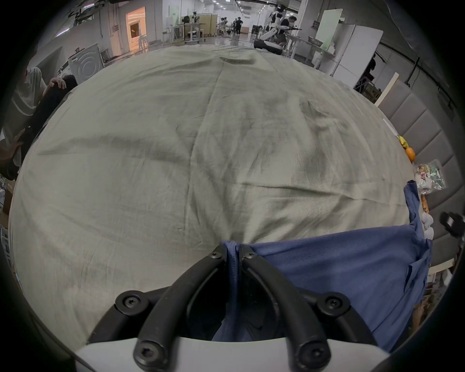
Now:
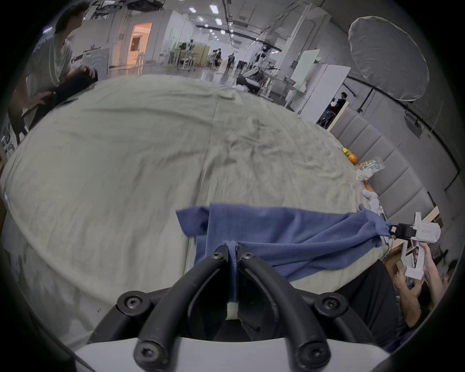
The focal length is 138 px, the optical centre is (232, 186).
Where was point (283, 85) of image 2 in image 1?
[308, 46]
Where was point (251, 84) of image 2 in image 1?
[272, 47]
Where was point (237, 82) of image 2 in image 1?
[255, 46]
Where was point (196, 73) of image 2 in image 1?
[207, 42]
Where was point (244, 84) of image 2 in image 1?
[263, 48]
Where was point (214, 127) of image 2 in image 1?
[195, 157]
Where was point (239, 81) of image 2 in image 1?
[257, 45]
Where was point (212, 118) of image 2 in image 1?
[195, 121]
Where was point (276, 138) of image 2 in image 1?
[342, 150]
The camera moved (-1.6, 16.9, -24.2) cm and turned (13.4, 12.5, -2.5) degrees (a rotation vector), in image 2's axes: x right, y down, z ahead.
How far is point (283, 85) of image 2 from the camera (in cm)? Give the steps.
Match in image 1: (308, 46)
Lens distortion: too large to triangulate
Depth by eye ≈ 387.5 cm
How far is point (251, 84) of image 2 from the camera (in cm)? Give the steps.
Match in image 1: (272, 47)
Lens distortion: too large to triangulate
Depth by eye ≈ 311.0 cm
